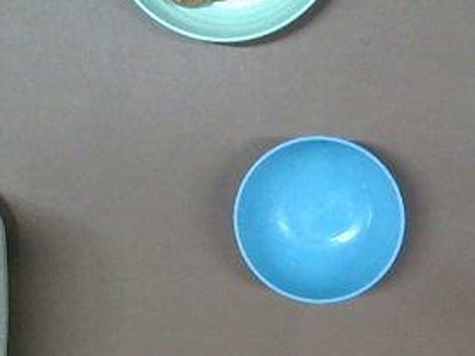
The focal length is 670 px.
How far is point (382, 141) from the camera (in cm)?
57.3
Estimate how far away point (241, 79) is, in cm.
57.2
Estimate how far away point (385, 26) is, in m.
0.56
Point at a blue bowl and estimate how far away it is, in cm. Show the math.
Location: (318, 204)
Edges: (234, 219), (404, 219)
Size in pixels = 404 - 234 = 170 px
Real size ≈ 13.8 cm
Distance from the camera = focal length × real size / size in pixels = 670 × 13.8 / 170 = 54.4 cm
